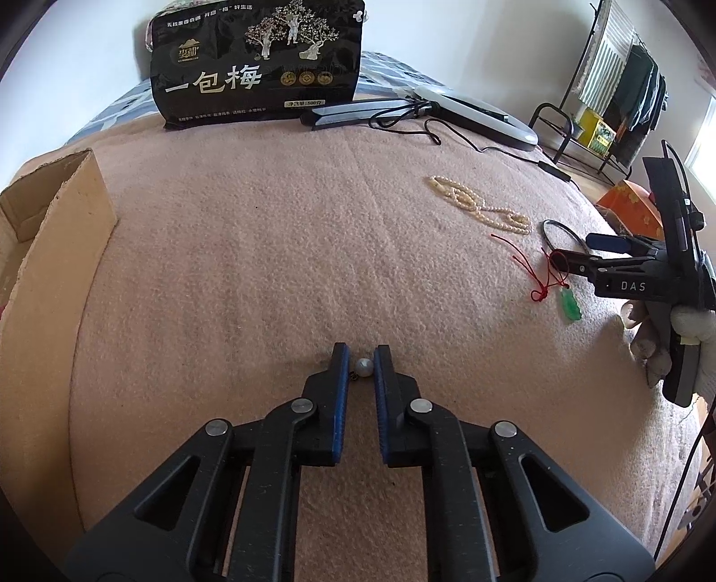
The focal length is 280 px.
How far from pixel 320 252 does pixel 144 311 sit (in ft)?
0.343

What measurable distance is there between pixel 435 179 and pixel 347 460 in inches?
8.91

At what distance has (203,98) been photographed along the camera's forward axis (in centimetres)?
21.5

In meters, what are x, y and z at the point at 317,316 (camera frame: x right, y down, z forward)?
(-0.020, 0.016, 0.130)

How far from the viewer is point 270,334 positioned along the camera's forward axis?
0.120 metres

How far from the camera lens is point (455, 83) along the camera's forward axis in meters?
1.291

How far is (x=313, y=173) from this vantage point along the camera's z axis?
0.665ft

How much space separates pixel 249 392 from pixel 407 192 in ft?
0.580

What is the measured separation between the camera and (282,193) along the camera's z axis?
7.13 inches

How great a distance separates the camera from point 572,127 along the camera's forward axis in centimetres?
107.6

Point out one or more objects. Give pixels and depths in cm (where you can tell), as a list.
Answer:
- black snack bag (259, 62): 20.7 cm
- green pendant (571, 307): 16.3 cm
- open cardboard box (49, 215)
- small grey pearl bead (364, 366): 11.5 cm

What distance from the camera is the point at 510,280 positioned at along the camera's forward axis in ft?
0.549

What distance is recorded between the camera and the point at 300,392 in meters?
0.106

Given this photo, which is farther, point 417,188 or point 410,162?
point 410,162

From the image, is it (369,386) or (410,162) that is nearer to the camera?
(369,386)

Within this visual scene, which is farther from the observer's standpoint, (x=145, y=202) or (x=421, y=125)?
(x=421, y=125)

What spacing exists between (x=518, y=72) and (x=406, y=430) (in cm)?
213.7

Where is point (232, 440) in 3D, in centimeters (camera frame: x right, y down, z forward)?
(-3.5, 4.4, 6.1)
